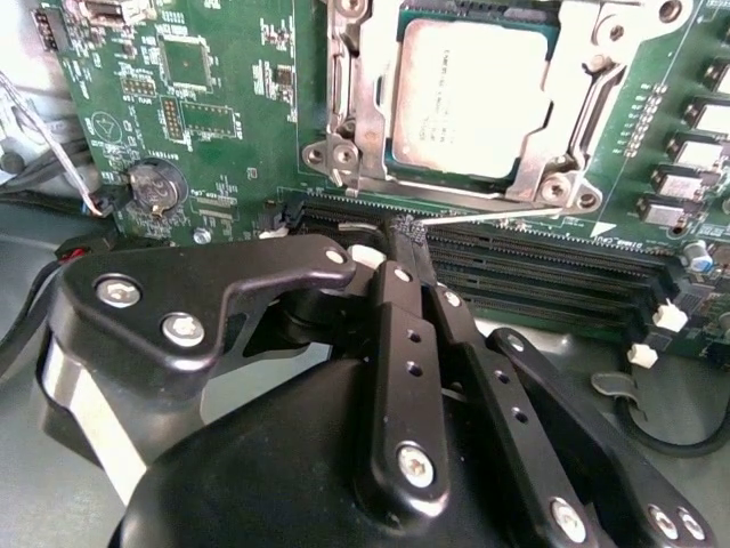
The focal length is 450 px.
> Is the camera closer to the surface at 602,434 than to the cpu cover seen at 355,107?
yes
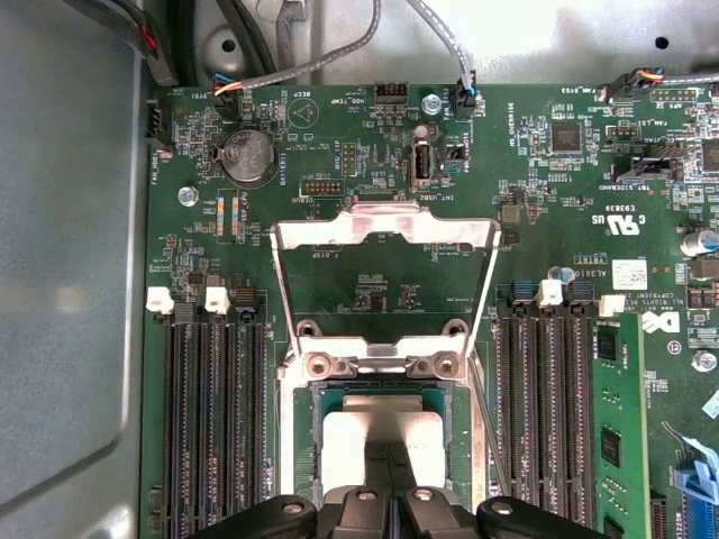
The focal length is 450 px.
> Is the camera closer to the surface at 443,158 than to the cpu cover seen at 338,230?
no
